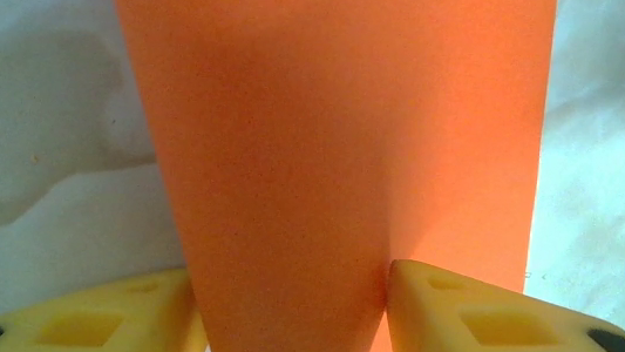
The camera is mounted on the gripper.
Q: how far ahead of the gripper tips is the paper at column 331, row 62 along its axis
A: Around 0.2 in to go.
